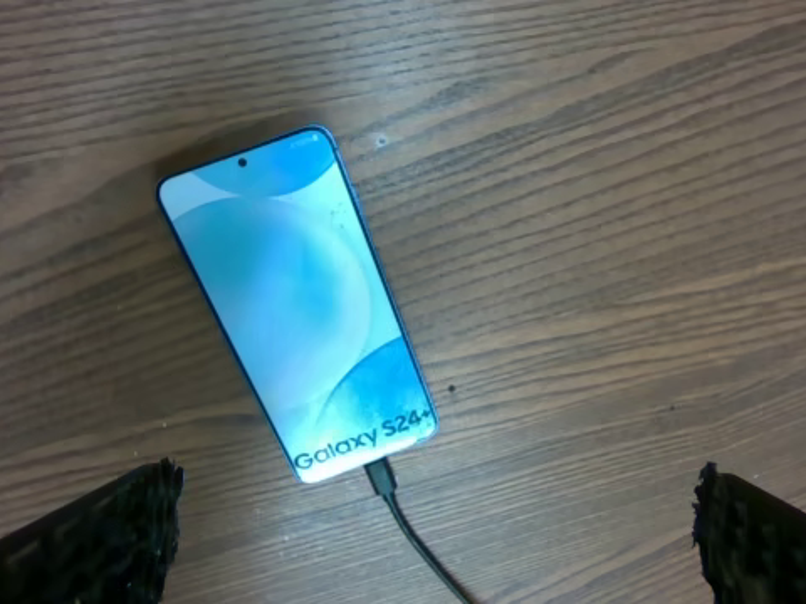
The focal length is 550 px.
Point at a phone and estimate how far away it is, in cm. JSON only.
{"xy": [262, 212], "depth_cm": 22.6}
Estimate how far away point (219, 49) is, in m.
0.214
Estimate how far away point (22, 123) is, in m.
0.208
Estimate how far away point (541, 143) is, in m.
0.252
